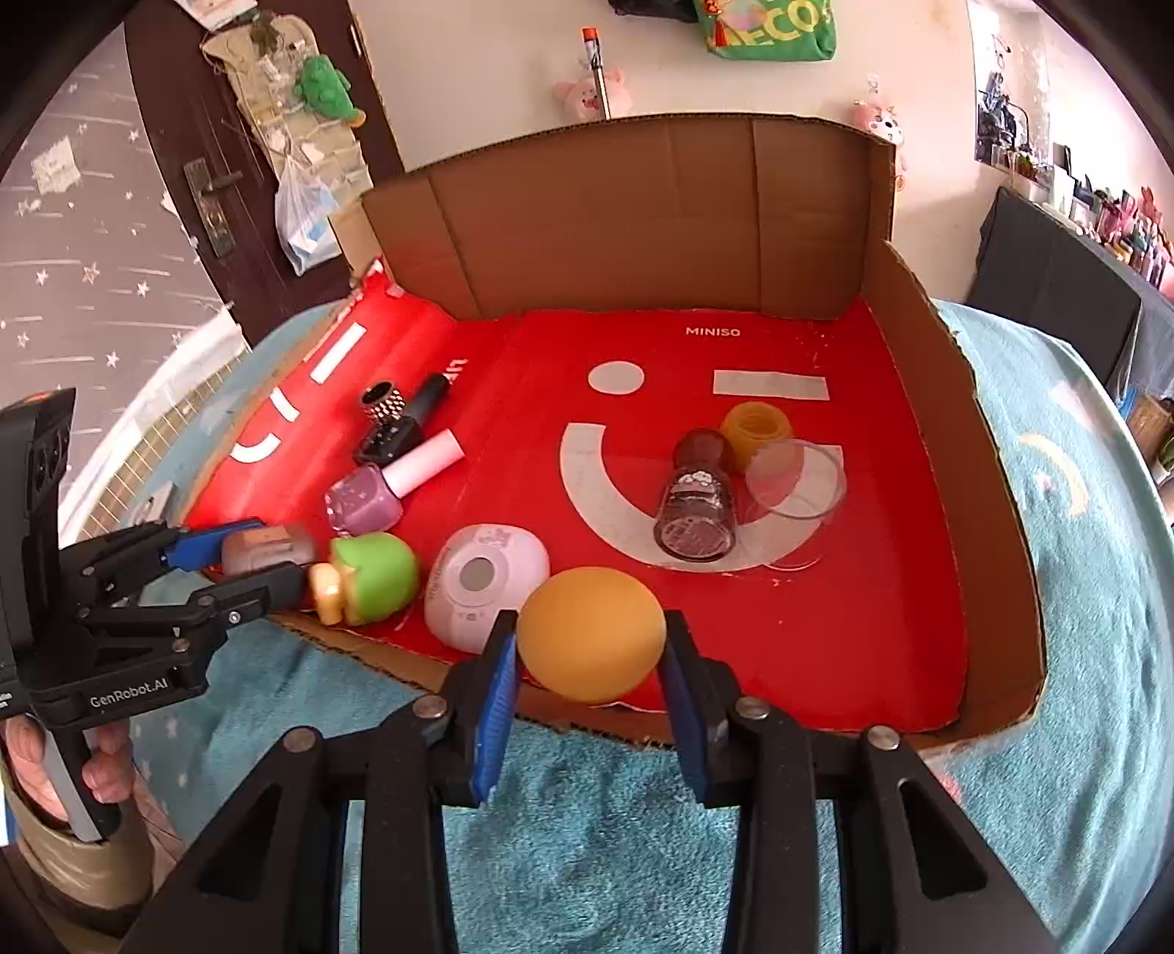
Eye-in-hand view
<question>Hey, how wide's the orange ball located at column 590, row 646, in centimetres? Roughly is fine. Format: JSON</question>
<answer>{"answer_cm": 4}</answer>
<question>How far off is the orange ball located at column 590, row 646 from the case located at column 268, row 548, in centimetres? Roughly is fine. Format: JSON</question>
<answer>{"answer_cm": 15}</answer>
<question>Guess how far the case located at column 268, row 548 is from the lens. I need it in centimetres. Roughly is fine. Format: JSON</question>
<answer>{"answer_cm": 16}</answer>
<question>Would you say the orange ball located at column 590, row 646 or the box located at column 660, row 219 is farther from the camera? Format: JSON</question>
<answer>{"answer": "box"}</answer>
